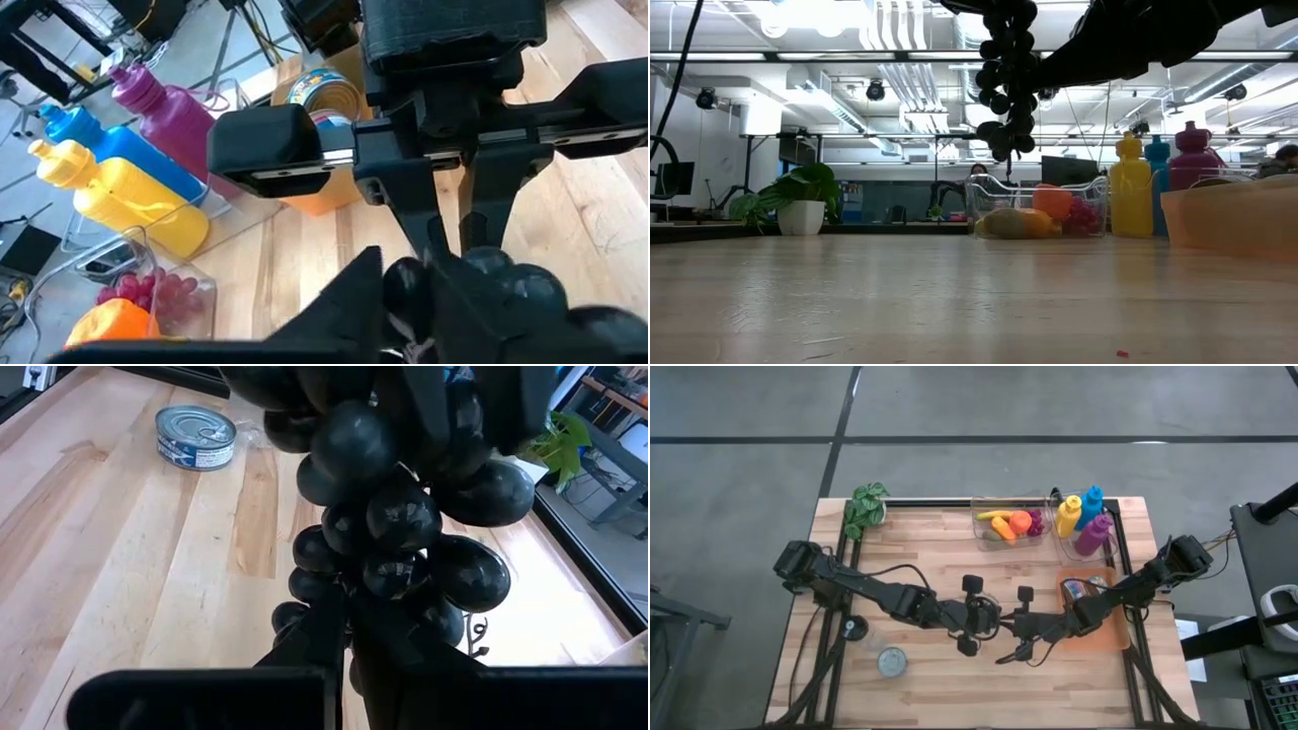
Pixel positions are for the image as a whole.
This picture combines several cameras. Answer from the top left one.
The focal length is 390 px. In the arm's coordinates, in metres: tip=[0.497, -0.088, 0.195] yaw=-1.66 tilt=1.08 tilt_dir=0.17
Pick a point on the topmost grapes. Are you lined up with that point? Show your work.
Topmost grapes: pixel (408, 289)
Going straight down, the gripper lands at: (404, 258)
Offset right in the picture: about 0.002 m
Offset up in the picture: about -0.011 m
Picture right, in the arm's axes = (cos(yaw), sin(yaw)) = (cos(-1.66), sin(-1.66)) = (-0.089, -0.996)
Picture up, in the arm's axes = (-sin(yaw), cos(yaw)) = (0.996, -0.089)
Move = offset right * picture right + offset up * picture up = 0.002 * (-0.089, -0.996) + (-0.011) * (0.996, -0.089) = (-0.011, -0.001) m
Goal = tip + move = (0.497, -0.088) + (-0.011, -0.001) = (0.486, -0.089) m
Length of the move = sqrt((-0.011)^2 + (-0.001)^2) = 0.011 m
Lined up (within 0.02 m)? 0.011 < 0.02, so yes
